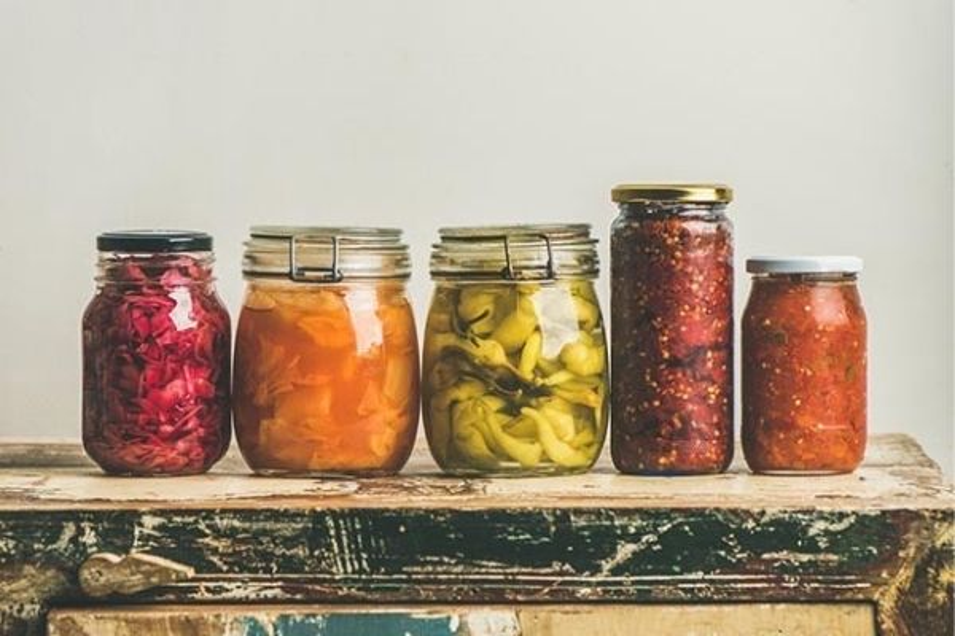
Q: Could you tell me the width of the green pepper jar seen at (x=514, y=352)?
A: 0.10 meters or so.
Q: Edge to edge, how wide is the red cabbage jar seen at (x=156, y=358)?
A: I'd put it at 0.08 meters.
Q: Estimate the distance from the camera to the gold metal lid seen at (x=672, y=193).
A: It's roughly 1.60 meters from the lens.
Q: Tell me how wide the tall jar seen at (x=670, y=328) is.
A: Somewhere near 0.07 meters.
Q: Report the depth value at the green pepper jar seen at (x=514, y=352).
A: Estimated at 1.59 meters.
Q: In the real world, how long is the tall jar seen at (x=670, y=328)?
A: I'd put the tall jar seen at (x=670, y=328) at 0.16 meters.
